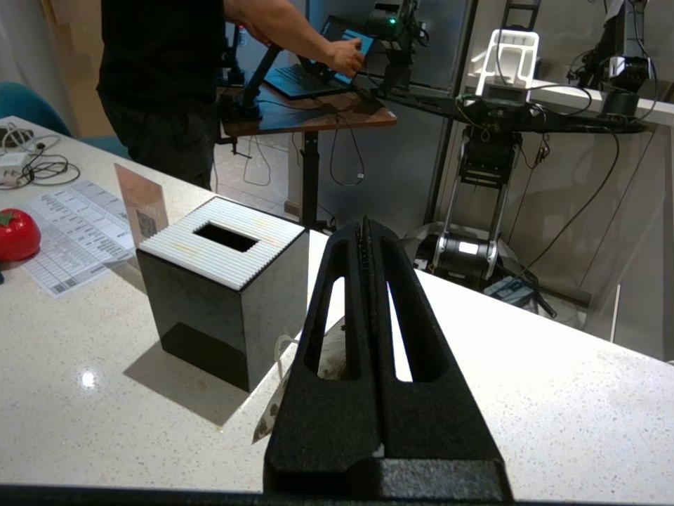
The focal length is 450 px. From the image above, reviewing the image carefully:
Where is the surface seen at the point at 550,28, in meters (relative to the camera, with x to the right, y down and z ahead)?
(0.796, -0.841, 1.706)

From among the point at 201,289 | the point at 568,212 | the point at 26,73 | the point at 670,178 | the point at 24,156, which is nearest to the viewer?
the point at 201,289

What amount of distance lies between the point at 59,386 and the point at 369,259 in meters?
0.535

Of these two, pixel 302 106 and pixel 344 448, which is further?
pixel 302 106

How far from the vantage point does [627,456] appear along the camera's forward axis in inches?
18.57

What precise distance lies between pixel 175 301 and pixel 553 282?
1630 mm

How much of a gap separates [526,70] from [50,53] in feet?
7.245

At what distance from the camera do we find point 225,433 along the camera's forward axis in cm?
47.4

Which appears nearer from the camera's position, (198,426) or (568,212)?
(198,426)

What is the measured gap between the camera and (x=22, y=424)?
1.534 feet

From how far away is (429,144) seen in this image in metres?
1.604

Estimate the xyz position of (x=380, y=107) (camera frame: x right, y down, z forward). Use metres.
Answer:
(0.130, -0.441, 1.374)

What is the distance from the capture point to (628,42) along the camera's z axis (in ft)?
4.069

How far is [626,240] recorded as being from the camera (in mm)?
1443

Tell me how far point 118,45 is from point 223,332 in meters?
0.954

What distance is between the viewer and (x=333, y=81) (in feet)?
4.947

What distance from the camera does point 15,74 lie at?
2.084 metres

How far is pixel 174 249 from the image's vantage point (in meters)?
0.464

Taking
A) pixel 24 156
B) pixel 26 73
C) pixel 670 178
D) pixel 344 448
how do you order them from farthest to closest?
pixel 26 73 > pixel 670 178 > pixel 24 156 > pixel 344 448

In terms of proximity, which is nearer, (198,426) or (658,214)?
(198,426)

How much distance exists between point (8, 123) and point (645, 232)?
5.447 ft

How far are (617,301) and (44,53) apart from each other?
2633 mm

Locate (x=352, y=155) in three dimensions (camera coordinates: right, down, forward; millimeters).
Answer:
(59, -386, 1799)
